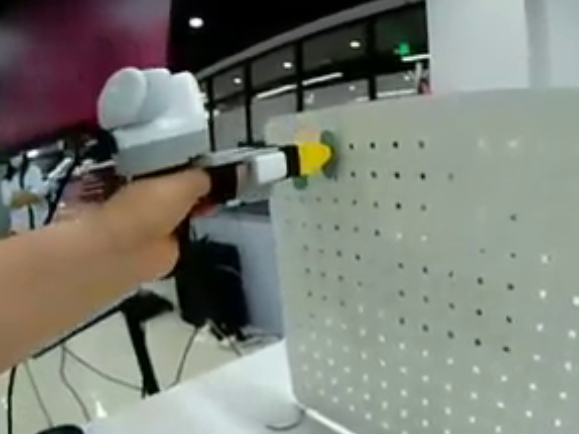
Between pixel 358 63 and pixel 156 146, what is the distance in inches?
161.29

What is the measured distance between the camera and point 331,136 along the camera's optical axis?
397 millimetres

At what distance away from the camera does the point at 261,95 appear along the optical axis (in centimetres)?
518.0

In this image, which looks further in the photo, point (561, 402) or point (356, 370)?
point (356, 370)

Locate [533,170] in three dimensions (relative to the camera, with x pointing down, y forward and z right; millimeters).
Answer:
(-34, 246, 157)

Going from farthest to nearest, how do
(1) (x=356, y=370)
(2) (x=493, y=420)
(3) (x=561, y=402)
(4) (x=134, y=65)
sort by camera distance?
(4) (x=134, y=65), (1) (x=356, y=370), (2) (x=493, y=420), (3) (x=561, y=402)

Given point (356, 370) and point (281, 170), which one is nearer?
point (281, 170)

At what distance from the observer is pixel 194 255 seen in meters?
2.734

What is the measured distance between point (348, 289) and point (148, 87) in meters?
0.265

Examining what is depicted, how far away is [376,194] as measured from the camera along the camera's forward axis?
1.190 feet

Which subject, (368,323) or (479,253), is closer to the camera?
(479,253)

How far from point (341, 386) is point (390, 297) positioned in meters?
0.146

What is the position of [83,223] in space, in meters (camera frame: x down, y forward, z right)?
(0.000, 0.257, -0.136)

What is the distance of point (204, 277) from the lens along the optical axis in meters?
2.706

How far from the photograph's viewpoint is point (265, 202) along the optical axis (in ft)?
9.331

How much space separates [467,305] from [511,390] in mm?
78

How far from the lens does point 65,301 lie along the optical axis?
0.801 ft

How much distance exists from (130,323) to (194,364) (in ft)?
5.279

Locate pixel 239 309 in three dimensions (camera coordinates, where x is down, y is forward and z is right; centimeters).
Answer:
(59.4, 273.2, -34.0)

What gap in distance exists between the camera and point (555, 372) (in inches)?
9.66

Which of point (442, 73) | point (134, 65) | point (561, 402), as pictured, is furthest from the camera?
point (442, 73)

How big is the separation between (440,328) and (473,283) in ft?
0.176

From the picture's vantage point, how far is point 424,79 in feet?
8.569
